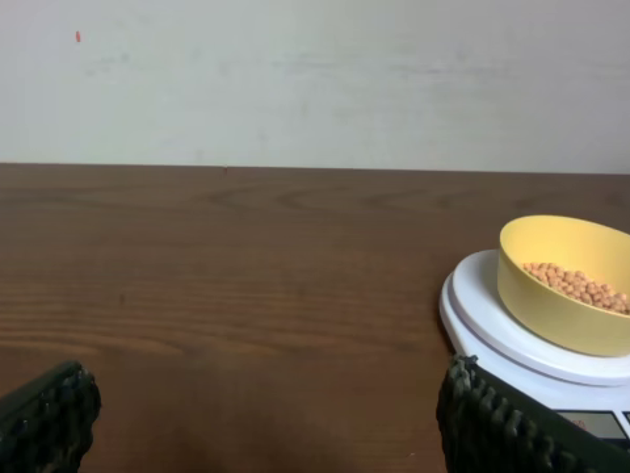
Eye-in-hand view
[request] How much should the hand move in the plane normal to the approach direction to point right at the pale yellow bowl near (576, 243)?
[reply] It's 9.7 inches right and 3.3 inches down in the gripper's frame.
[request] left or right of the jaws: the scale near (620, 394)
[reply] Right, as far as I can tell.
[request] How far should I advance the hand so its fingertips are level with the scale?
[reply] Around 5.1 inches forward.
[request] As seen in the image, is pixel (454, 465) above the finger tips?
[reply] No.
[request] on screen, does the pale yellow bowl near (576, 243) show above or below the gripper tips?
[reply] The pale yellow bowl near (576, 243) appears above the gripper tips in the photo.
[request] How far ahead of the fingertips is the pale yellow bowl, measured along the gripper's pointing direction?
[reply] That'd be 9.2 inches.
